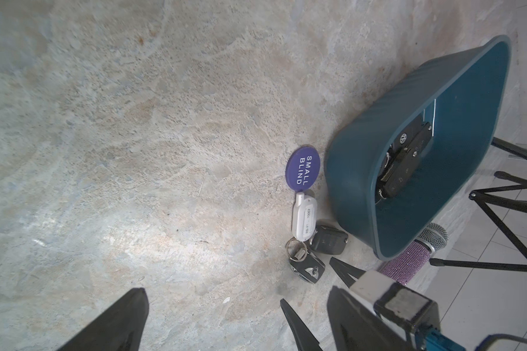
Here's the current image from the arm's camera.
range to the purple tag at pixel [303, 165] from gripper tips = 152 millimetres.
the black car key at pixel [328, 240] approach depth from fingertips = 133 millimetres.
sideways move to the black car key at pixel [328, 240] = 117 millimetres to the right.
